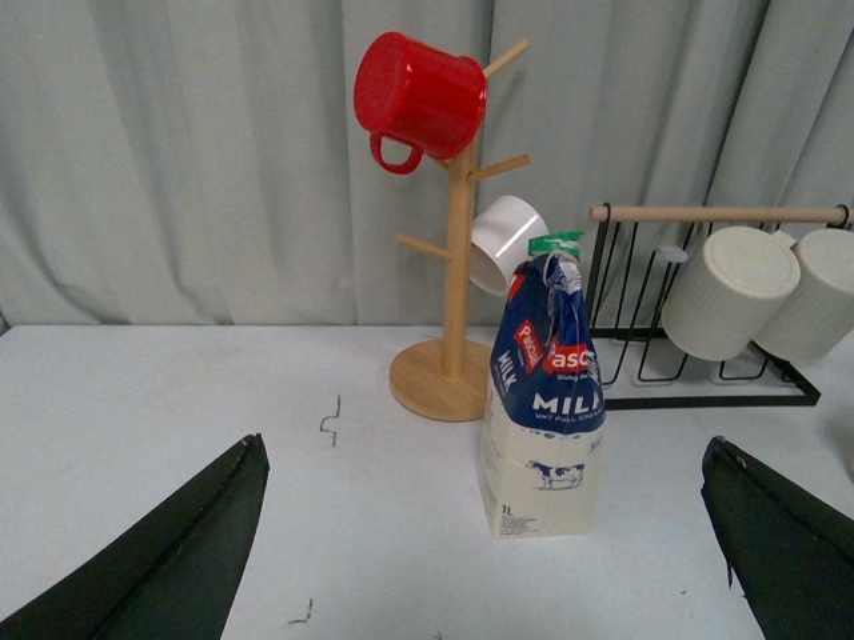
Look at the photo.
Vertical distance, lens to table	33 centimeters.
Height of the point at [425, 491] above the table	0 centimeters.
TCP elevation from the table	26 centimeters.
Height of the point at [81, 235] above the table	12 centimeters.
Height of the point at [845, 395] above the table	0 centimeters.
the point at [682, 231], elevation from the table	14 centimeters.
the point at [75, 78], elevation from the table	27 centimeters.
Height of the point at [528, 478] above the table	6 centimeters.
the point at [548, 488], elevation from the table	6 centimeters.
